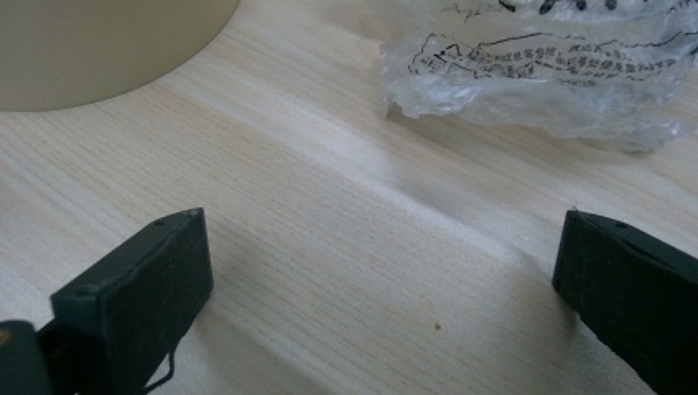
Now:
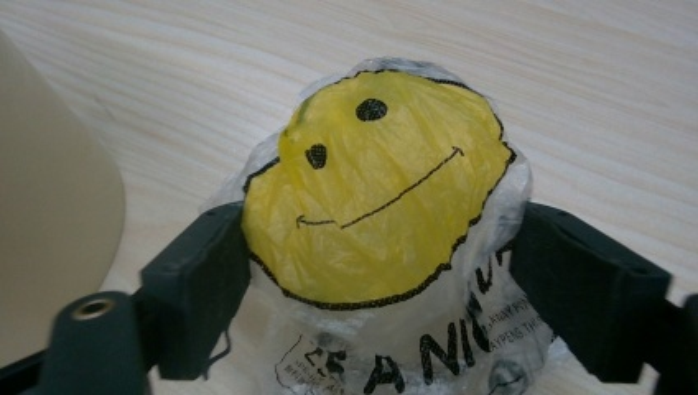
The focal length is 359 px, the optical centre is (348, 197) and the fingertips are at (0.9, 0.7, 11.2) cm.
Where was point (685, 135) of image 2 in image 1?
out of view
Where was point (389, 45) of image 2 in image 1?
out of view
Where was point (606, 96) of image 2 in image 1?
out of view
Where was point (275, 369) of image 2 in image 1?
[414, 59]
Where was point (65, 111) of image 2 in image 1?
out of view
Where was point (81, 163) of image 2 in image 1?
out of view
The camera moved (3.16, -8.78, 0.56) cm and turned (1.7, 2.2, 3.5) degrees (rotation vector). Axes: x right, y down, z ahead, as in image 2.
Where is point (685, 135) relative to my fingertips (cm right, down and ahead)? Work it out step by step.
In image 1: out of view, so can't triangulate
Depth ≈ 17.5 cm
Right of the camera ≈ 16.6 cm
Down from the camera ≈ -3.0 cm
Offset = (right, down, depth) - fingertips = (16.6, -3.0, 17.5) - (0.9, 0.7, 11.2) = (15.7, -3.7, 6.3) cm
Between the fingers? no
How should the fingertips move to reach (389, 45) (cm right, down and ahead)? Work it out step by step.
In image 1: out of view, so can't triangulate
Depth ≈ 20.6 cm
Right of the camera = (x - centre x) * depth / focal length = (389 - 348) * 20.6 / 359 = 2.4 cm
Down from the camera = (y - centre y) * depth / focal length = (45 - 197) * 20.6 / 359 = -8.7 cm
Offset = (right, down, depth) - fingertips = (2.4, -8.7, 20.6) - (0.9, 0.7, 11.2) = (1.5, -9.4, 9.4) cm
Between the fingers? no
